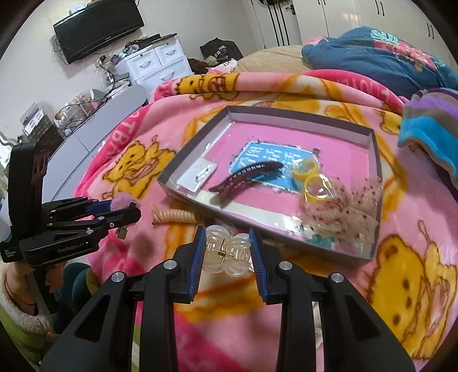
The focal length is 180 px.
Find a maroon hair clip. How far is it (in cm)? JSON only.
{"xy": [237, 178], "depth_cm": 23.9}
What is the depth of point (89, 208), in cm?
16.4
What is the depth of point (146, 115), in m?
0.44
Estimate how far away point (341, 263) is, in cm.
14.9
